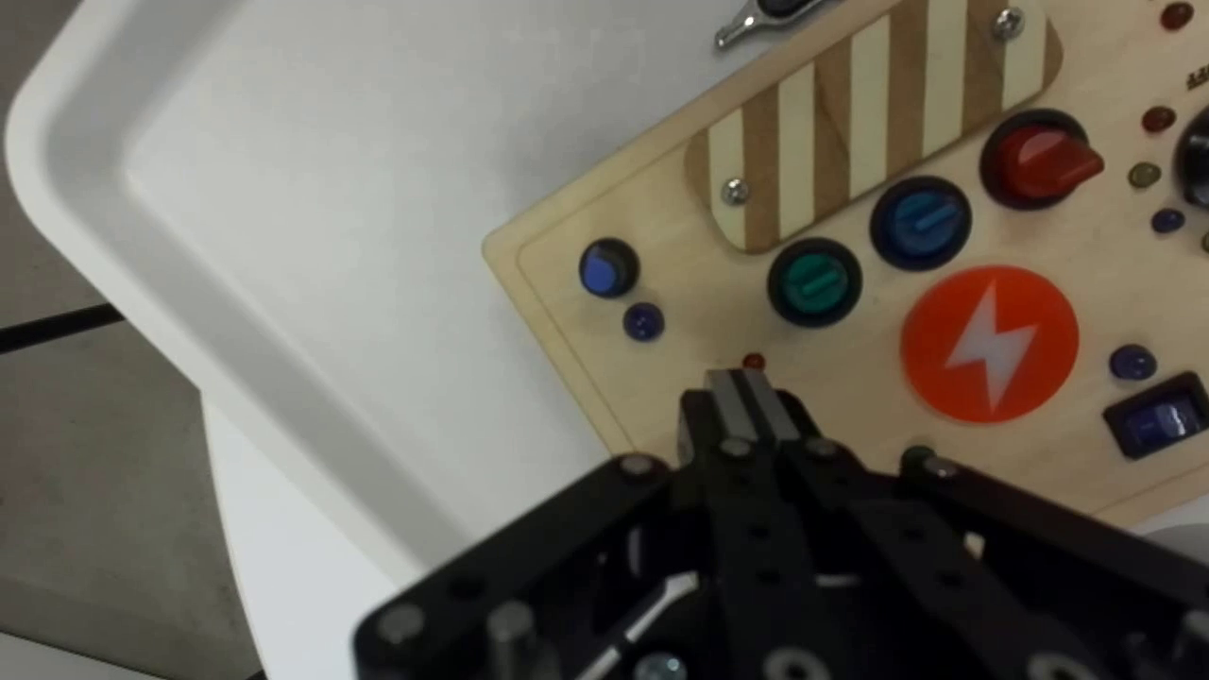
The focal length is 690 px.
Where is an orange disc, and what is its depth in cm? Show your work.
Position in the image: (1026, 364)
Opposite edges: (989, 265), (989, 422)
Size in the image = 422 − 265 = 157 px
Physical size ≈ 3.9 cm
Depth = focal length × physical size / size in the image = 690 × 3.9 / 157 = 17.1 cm
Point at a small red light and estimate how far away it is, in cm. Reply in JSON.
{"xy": [755, 359], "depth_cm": 17.7}
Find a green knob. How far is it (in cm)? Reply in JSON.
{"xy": [814, 280], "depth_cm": 15.5}
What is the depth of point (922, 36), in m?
0.152
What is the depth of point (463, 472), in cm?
23.8
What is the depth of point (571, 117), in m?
0.204
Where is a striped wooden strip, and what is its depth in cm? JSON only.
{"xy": [830, 131], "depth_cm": 15.9}
